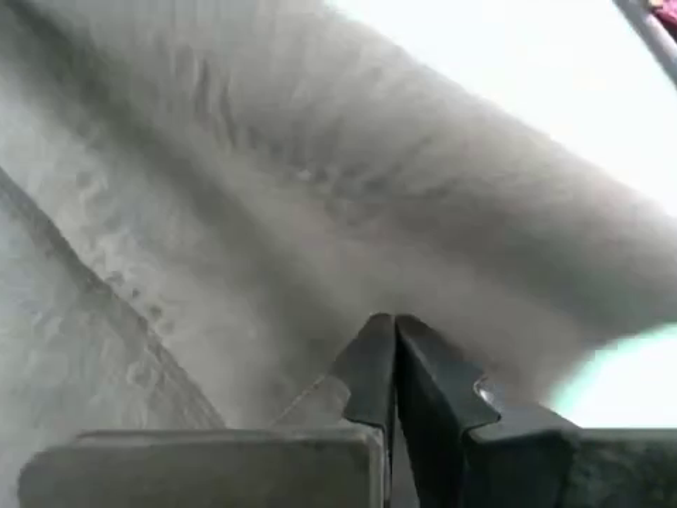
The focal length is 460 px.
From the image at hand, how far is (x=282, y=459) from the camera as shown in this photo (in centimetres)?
3.6

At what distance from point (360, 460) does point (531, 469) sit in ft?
0.057

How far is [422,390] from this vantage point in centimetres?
7.8

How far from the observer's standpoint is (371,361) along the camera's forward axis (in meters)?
0.079

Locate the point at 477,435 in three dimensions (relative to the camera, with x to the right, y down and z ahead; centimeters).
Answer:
(1.7, 2.2, 5.6)

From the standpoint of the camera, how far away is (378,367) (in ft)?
0.250

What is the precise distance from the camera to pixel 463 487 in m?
0.059

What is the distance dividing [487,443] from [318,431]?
25mm

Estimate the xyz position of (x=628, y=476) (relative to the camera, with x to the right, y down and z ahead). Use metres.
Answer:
(0.023, 0.018, 0.035)

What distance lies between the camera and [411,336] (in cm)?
9.1

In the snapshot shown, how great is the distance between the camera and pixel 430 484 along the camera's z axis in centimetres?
7.5

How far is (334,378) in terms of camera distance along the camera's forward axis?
0.238ft

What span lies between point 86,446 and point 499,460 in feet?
0.129

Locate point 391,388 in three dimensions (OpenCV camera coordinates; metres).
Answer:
(0.008, 0.021, 0.072)

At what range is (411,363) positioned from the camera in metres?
0.085
